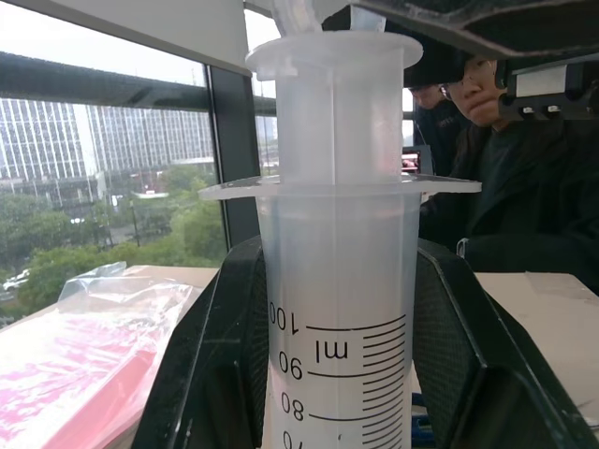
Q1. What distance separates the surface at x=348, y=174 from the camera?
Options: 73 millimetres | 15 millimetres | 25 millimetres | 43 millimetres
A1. 73 millimetres

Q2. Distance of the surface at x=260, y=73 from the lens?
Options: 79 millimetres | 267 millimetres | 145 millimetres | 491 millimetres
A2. 79 millimetres

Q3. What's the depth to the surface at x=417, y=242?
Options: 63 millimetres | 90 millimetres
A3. 90 millimetres

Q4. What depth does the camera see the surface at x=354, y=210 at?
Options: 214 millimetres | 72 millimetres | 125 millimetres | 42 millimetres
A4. 72 millimetres

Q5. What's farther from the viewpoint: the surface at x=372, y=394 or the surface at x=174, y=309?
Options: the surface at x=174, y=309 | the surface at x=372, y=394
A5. the surface at x=174, y=309

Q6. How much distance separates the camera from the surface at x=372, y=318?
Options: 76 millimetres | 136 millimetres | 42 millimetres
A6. 76 millimetres

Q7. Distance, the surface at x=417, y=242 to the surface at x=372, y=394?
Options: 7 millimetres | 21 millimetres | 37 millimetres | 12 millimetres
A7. 37 millimetres

